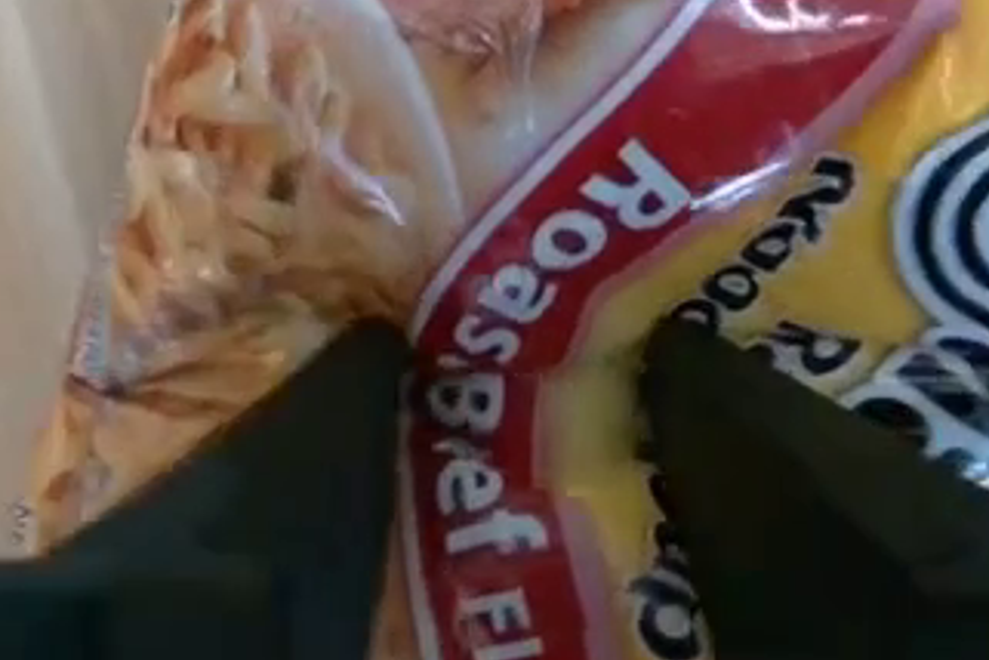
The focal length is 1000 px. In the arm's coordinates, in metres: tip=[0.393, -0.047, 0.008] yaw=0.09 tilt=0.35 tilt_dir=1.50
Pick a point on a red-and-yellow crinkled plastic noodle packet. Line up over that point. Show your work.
Red-and-yellow crinkled plastic noodle packet: at (667, 220)
Going straight down, the gripper lands at: (528, 366)
Error right in the image: about 0.007 m
Error up in the image: about 0.016 m
Image right, in the arm's axes = (cos(yaw), sin(yaw)) = (cos(0.09), sin(0.09)) = (0.996, 0.090)
Image up, in the arm's axes = (-sin(yaw), cos(yaw)) = (-0.090, 0.996)
Move = error right * image right + error up * image up = 0.007 * (0.996, 0.090) + 0.016 * (-0.090, 0.996) = (0.006, 0.017) m
Target = tip + move = (0.393, -0.047) + (0.006, 0.017) = (0.399, -0.030) m
Length of the move = sqrt(0.006^2 + 0.017^2) = 0.018 m
Lined up to begin with (within 0.02 m)? 0.018 < 0.02, so yes
